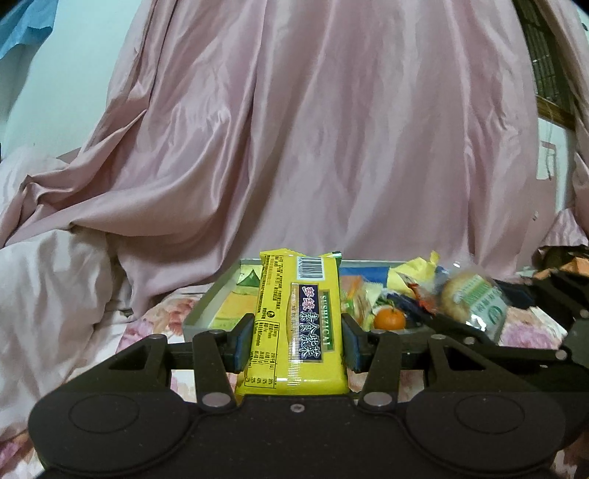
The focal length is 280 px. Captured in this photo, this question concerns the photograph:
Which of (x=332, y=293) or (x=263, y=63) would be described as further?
(x=263, y=63)

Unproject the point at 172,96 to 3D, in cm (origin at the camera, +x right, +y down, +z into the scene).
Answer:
(-24.6, -31.0, 43.6)

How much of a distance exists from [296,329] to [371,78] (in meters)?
0.556

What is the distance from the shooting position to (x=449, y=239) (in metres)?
0.610

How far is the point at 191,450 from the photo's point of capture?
0.040m

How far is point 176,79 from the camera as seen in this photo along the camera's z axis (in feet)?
1.394

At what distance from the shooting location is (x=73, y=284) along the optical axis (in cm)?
27.0

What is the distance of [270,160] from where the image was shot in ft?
1.828

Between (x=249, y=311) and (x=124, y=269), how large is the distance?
21.2 centimetres

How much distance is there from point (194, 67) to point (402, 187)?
0.505 m

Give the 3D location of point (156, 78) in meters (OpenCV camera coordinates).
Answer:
(-0.274, -0.340, 0.400)

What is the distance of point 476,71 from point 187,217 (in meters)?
0.784

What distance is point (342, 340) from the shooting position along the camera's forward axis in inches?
5.13

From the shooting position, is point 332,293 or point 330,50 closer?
point 332,293

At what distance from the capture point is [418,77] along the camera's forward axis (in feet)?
1.466

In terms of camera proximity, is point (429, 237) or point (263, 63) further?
point (429, 237)

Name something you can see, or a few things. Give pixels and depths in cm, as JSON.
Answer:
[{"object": "small orange", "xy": [389, 319], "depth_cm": 27.7}, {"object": "floral bedspread", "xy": [155, 324], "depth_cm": 31.0}, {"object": "grey tray", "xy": [206, 313], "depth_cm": 31.3}]

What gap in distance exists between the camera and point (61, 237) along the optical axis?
0.258 m
